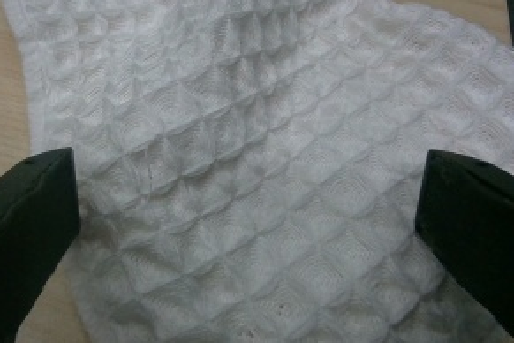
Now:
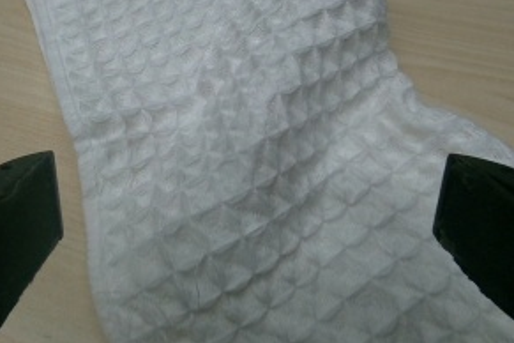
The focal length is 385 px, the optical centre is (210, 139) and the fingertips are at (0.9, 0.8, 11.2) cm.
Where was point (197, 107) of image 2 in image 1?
[157, 15]
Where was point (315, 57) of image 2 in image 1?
out of view
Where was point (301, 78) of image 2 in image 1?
out of view
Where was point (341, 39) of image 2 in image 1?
out of view
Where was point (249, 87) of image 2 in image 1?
out of view
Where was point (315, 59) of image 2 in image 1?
out of view
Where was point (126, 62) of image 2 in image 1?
out of view
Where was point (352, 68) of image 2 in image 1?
out of view
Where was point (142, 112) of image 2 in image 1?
[96, 16]
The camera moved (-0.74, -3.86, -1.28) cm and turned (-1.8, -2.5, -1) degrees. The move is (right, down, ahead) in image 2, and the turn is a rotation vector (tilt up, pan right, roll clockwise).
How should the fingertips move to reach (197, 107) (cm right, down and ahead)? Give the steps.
In image 1: (157, 15)
Lens distortion: small
With the camera's turn undone = (157, 15) rotated by (1.8, 2.5, 1) degrees = (176, 1)
Disparity in y = 1 − 107 = -106 px
Pixels from centre = 1 − 139 = -138 px
Depth = (focal length × move down − pixels from centre × move ahead) ÷ disparity = (385 × (-3.86) − (-138) × (-1.28)) ÷ (-106) = (-1486.1 − 176.64) ÷ (-106) = -1662.74 ÷ (-106) = 15.7 cm
Right of the camera = (x − centre x) × depth ÷ focal length = (197 − 210) × 15.7 ÷ 385 = -0.5 cm
Down from the camera = (y − centre y) × depth ÷ focal length = (107 − 139) × 15.7 ÷ 385 = -1.3 cm
From the fingertips = (right, down, depth) − fingertips = (-0.5, -1.3, 15.7) − (0.9, 0.8, 11.2) = (-1.4, -2.1, 4.5) cm
Between the fingers? no
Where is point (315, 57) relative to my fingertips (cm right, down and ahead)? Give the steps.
In image 1: out of view, so can't triangulate
Depth ≈ 13.7 cm
Right of the camera = (x − centre x) × depth ÷ focal length = (315 − 210) × 13.7 ÷ 385 = 3.7 cm
Down from the camera = (y − centre y) × depth ÷ focal length = (57 − 139) × 13.7 ÷ 385 = -2.9 cm
From the fingertips = (right, down, depth) − fingertips = (3.7, -2.9, 13.7) − (0.9, 0.8, 11.2) = (2.8, -3.7, 2.5) cm
Between the fingers? no
